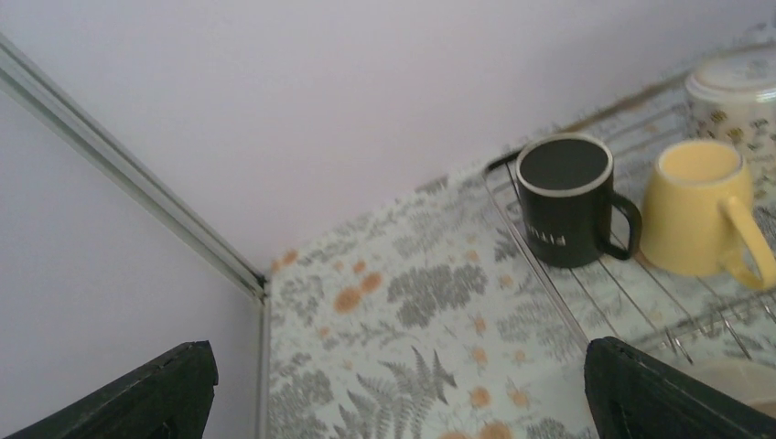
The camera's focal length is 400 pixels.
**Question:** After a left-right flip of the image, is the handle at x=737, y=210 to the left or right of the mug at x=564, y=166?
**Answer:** left

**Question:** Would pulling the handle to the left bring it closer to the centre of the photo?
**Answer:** yes

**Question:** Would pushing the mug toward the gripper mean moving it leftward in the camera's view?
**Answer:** yes

